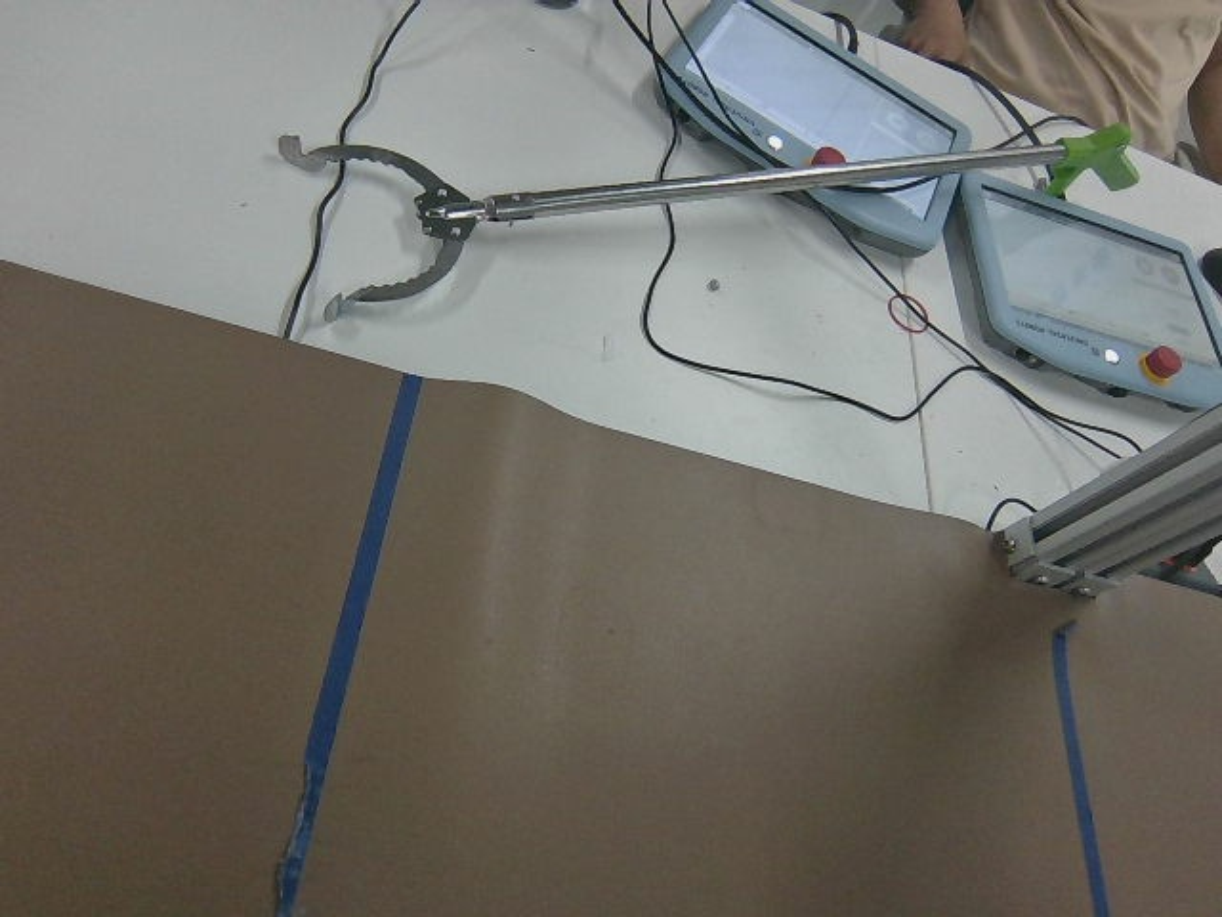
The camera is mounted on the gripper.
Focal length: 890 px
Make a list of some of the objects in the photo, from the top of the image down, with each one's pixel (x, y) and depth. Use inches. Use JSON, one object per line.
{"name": "metal reacher grabber tool", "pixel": [443, 213], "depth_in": 24.8}
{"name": "blue tape strip", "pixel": [319, 744], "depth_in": 14.3}
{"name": "blue tape strip", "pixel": [1085, 816], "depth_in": 18.7}

